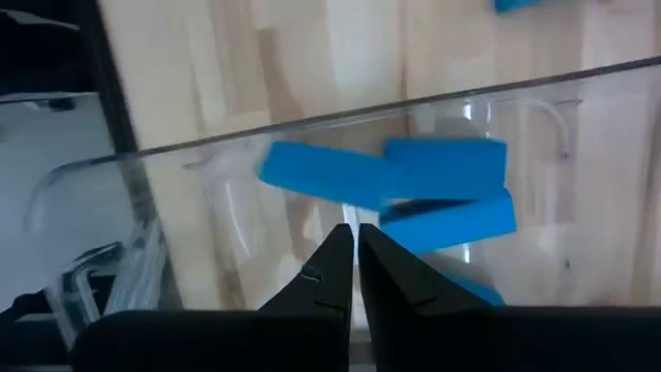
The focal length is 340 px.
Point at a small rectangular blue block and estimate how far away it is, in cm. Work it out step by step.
Location: (341, 176)
Edges: (266, 160), (387, 186)
Apparent size = sqrt((387 - 266)^2 + (186 - 160)^2) = 124 px
Actual size: about 7.1 cm
Distance from the camera = focal length * actual size / apparent size = 340 * 7.1 / 124 = 19.5 cm
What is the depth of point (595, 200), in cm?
19.4
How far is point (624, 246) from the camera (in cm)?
19.8
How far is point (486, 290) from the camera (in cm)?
21.3
